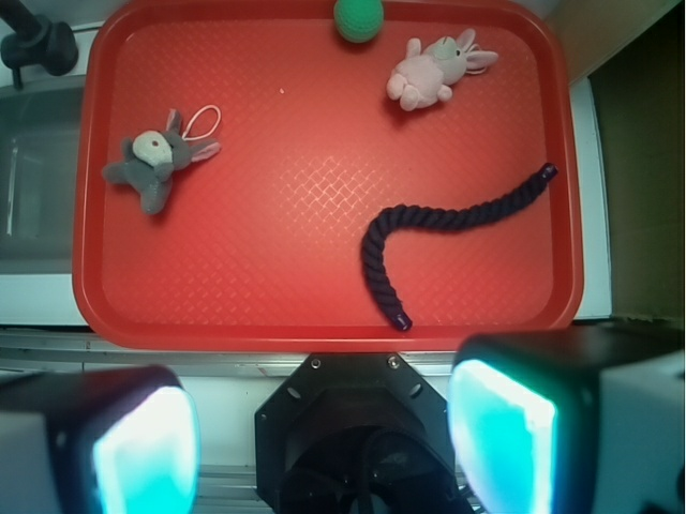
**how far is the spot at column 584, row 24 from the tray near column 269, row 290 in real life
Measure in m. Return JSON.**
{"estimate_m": 0.34}

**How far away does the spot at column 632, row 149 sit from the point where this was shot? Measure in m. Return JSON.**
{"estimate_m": 0.27}

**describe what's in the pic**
A red tray seen from above holds a grey plush animal, a pink plush rabbit, a green ball and a dark twisted rope, with black gripper hardware and two bright cyan-glowing parts at the bottom.

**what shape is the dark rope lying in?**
It's bent into a curve, running roughly sideways and then turning down at its left end.

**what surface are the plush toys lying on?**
a red textured tray

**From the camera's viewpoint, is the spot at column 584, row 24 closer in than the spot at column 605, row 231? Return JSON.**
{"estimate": true}

